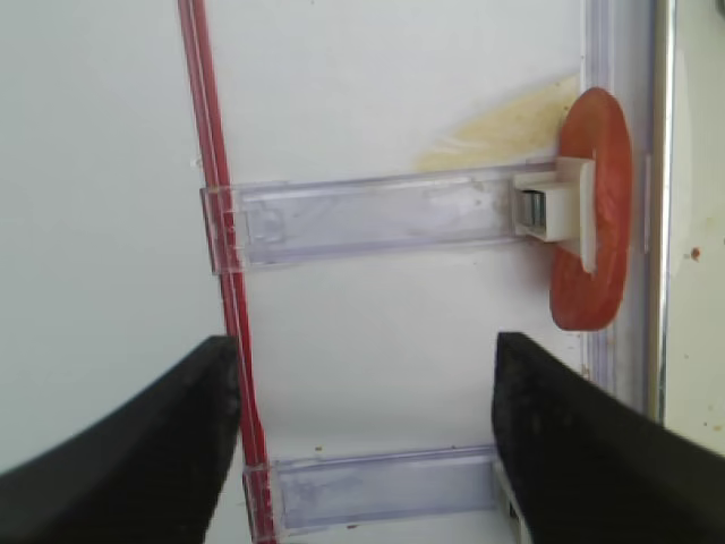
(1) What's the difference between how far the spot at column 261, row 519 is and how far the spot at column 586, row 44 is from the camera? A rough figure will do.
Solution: by 5 cm
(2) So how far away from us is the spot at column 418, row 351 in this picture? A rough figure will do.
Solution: About 26 cm from the camera.
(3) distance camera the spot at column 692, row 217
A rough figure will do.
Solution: About 25 cm from the camera.
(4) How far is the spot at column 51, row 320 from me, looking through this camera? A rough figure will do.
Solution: Depth: 26 cm.
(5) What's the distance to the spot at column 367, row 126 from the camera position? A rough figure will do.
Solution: Its depth is about 24 cm.
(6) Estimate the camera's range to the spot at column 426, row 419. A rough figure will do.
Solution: About 27 cm from the camera.
